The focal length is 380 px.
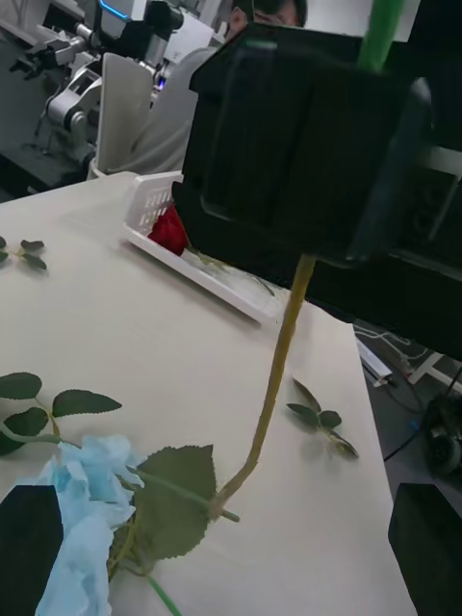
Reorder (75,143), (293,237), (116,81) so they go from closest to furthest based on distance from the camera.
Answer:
(293,237) → (116,81) → (75,143)

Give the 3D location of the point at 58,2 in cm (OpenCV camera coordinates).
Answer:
(-186.3, -334.9, 408.3)

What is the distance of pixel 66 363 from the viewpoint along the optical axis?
0.42 meters

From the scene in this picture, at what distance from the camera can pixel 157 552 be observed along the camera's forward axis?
1.016ft

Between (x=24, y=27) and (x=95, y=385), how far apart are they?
562.0 cm

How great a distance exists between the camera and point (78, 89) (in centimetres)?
202.1

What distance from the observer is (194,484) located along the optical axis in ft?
1.13

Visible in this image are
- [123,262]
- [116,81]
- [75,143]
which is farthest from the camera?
[75,143]

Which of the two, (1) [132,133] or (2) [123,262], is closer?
(2) [123,262]

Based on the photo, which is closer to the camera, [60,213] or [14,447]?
[14,447]

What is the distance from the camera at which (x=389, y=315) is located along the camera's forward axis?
98 millimetres

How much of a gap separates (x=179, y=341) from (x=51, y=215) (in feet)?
1.11

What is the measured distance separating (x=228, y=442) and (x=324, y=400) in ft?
0.75

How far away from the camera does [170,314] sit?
1.963 feet

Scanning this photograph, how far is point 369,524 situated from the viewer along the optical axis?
447 millimetres

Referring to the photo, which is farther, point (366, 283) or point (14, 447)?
point (14, 447)

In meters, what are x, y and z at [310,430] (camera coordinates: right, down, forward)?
(0.116, 0.174, 0.534)

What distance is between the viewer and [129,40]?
1989mm

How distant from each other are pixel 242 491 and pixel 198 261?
19.56 inches

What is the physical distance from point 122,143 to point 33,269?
87.1cm

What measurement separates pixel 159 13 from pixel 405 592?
241.1cm

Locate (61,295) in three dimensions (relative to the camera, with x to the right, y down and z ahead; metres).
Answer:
(-0.227, -0.017, 0.509)

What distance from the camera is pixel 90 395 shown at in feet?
1.08
